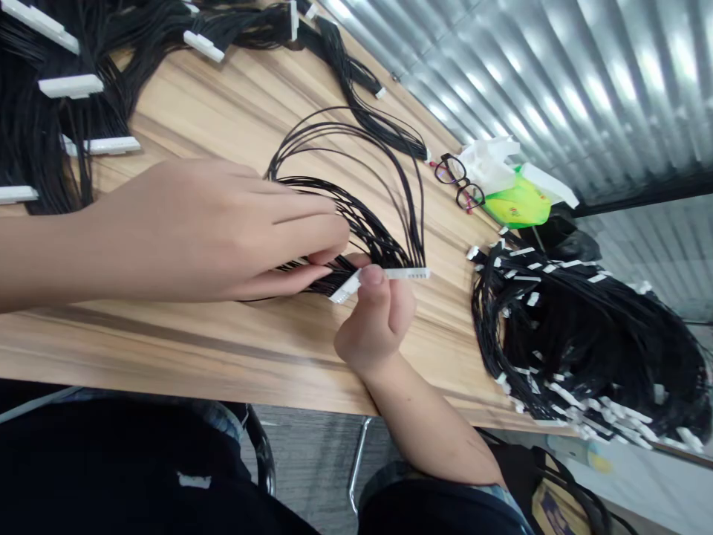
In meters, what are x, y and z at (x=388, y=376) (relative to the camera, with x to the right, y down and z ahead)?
(0.022, 0.107, 0.186)

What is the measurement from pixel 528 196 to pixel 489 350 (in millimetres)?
345

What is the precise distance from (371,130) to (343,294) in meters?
0.319

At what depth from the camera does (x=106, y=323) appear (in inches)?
4.56

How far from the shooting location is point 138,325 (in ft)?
0.416

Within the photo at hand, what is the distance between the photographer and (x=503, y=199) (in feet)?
1.571

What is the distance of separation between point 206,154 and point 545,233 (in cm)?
65.6

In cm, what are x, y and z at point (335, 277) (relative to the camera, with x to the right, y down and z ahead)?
(-1.3, 0.9, 14.8)

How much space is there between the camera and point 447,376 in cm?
35.2

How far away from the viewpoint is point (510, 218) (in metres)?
0.523

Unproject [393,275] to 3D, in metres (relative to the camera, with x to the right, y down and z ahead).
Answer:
(0.020, 0.007, 0.147)

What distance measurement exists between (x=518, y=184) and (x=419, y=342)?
38.0 centimetres

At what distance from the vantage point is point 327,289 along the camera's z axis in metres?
0.143

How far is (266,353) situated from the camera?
183mm

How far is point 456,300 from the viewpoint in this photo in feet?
1.305

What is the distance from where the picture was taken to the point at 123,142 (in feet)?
0.402
